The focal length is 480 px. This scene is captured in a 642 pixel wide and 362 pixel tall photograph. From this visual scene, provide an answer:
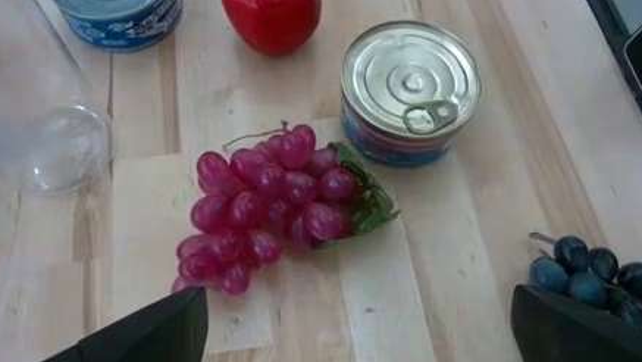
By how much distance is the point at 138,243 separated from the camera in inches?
11.00

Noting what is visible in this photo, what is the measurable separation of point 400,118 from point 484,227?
86 millimetres

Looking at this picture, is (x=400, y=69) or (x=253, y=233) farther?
(x=400, y=69)

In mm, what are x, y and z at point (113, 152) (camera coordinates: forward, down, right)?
(307, -18, -133)

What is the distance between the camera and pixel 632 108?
337mm

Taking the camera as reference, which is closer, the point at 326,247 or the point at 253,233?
the point at 253,233

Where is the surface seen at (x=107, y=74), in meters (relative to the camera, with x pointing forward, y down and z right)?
(0.334, -0.073, -0.147)

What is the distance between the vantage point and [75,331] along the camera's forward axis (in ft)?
0.837

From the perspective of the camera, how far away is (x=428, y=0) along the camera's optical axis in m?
0.376

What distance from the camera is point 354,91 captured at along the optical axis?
285 mm

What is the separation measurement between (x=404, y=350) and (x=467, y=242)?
0.254 feet

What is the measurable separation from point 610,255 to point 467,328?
8.8 centimetres

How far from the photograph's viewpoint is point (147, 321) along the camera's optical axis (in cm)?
8.2

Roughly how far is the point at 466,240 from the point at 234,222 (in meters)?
0.141

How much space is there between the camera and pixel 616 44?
35.8 cm

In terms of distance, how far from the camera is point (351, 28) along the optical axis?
36.0 cm

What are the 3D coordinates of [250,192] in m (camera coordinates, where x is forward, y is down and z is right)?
(0.248, 0.006, -0.037)

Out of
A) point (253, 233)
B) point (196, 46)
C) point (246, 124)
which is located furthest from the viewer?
point (196, 46)

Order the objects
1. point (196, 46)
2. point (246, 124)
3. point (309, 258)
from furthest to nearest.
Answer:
point (196, 46) → point (246, 124) → point (309, 258)

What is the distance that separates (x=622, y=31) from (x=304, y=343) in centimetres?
32.9

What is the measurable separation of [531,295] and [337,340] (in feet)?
0.576

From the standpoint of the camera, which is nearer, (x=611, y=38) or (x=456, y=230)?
(x=456, y=230)

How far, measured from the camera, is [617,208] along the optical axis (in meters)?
0.302
